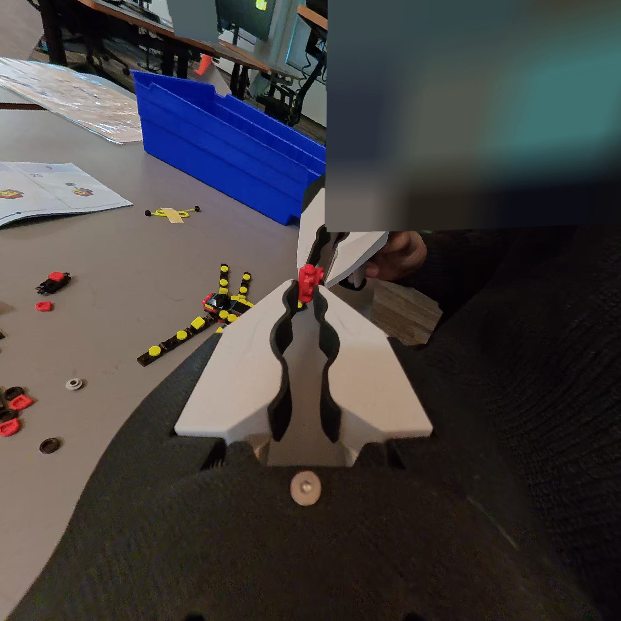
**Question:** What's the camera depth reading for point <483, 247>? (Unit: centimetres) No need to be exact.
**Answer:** About 33 centimetres.

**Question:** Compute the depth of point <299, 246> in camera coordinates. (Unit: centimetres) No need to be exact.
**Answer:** About 17 centimetres.

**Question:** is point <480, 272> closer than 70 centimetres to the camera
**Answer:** Yes.

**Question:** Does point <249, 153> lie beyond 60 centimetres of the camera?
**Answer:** No.

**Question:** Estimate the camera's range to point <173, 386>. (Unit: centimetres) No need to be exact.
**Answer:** About 8 centimetres.

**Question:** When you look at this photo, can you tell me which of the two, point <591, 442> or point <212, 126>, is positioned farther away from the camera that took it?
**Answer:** Point <212, 126>.

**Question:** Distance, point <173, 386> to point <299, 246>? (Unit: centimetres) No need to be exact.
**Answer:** About 12 centimetres.

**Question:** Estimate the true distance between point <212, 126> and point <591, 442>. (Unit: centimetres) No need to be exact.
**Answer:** About 50 centimetres.

